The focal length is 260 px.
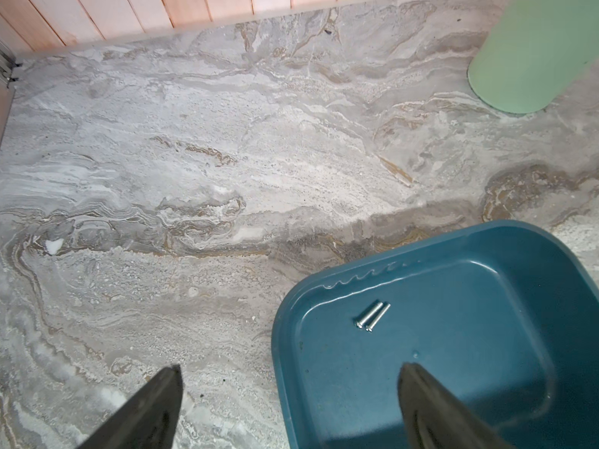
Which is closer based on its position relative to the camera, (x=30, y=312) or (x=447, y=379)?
(x=447, y=379)

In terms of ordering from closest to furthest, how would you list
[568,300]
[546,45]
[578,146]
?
[568,300] < [546,45] < [578,146]

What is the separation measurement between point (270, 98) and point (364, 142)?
0.136m

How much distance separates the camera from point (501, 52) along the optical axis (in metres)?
0.293

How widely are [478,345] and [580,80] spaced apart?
34.1 cm

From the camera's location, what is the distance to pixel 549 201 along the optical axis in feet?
0.937

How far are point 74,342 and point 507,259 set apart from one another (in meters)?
0.430

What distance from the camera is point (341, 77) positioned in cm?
35.0

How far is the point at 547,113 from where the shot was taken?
0.322 metres

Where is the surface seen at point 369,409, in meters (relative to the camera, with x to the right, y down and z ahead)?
(0.061, 0.152, 0.226)

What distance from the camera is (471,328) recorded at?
0.244 m

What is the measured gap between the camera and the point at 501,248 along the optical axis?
0.789 ft

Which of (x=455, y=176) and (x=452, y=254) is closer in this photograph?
(x=452, y=254)

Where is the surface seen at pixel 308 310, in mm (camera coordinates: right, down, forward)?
(8, 79, 252)

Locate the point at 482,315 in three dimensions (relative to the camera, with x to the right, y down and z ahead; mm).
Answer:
(172, 80, 248)

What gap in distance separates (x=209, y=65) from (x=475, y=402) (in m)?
0.475

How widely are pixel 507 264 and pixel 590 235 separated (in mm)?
104

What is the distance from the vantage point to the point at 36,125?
341mm

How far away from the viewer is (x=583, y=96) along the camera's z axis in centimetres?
32.8

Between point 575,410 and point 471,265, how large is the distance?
0.123 meters

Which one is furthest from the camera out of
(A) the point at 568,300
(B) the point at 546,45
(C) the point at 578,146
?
(C) the point at 578,146

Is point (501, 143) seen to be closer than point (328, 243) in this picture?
No

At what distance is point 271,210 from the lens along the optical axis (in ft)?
0.956
